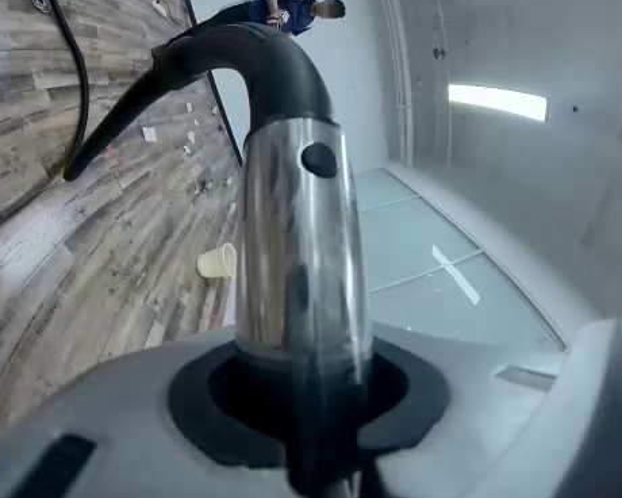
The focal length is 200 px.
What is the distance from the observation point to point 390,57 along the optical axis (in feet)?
7.058

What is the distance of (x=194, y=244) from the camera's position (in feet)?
4.702

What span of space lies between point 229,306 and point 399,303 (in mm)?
1400

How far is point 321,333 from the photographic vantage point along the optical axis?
66 millimetres

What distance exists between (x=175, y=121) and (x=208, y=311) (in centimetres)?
158.4

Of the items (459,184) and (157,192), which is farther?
(459,184)

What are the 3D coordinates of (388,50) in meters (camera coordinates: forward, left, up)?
(2.080, -1.195, 2.821)

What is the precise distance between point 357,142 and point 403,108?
876 mm

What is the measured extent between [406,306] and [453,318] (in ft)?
1.134

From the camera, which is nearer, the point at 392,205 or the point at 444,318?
the point at 444,318

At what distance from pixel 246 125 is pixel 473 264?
10.594 feet

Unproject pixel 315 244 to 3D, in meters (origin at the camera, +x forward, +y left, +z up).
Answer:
(0.067, -0.002, 0.002)

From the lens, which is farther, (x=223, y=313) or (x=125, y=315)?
(x=223, y=313)

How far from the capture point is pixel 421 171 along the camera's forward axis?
9.248 ft

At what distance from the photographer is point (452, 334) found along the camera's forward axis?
3.956 feet

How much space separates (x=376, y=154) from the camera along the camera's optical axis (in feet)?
10.360

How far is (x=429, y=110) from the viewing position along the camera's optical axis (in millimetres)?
2534

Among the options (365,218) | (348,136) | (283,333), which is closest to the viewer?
(283,333)

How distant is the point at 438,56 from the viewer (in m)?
1.502

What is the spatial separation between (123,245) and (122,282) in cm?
17.8

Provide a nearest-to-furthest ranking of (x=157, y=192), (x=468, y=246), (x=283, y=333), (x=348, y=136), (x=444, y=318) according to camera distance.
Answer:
(x=283, y=333) < (x=157, y=192) < (x=444, y=318) < (x=468, y=246) < (x=348, y=136)

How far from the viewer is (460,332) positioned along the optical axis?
1201 mm

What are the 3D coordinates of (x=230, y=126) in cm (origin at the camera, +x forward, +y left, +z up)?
(255.8, 118.6, 178.5)
